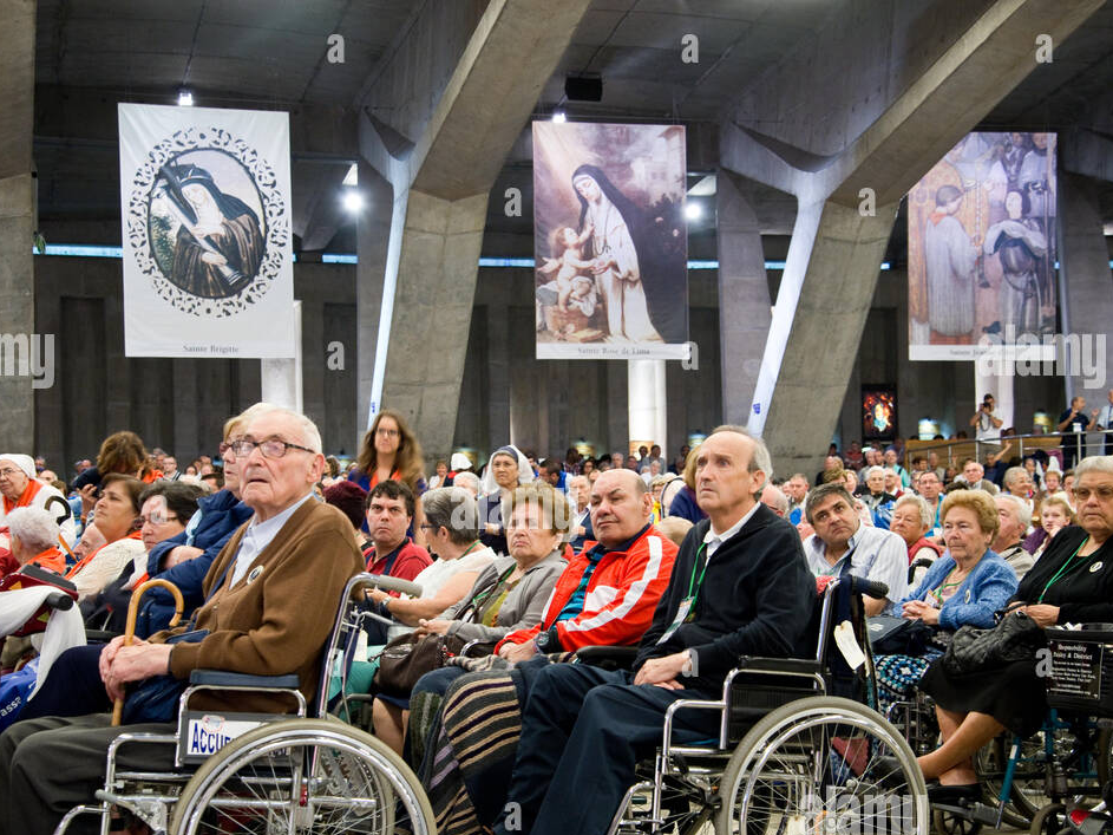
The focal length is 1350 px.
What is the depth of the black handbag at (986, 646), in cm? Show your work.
Endpoints: (939, 660), (1044, 636)
Real size: about 33.1 cm
Size in pixels = sqrt((1044 - 939)^2 + (660 - 636)^2) = 108 px
Distance = focal length * real size / size in pixels = 1350 * 33.1 / 108 = 413.8 cm
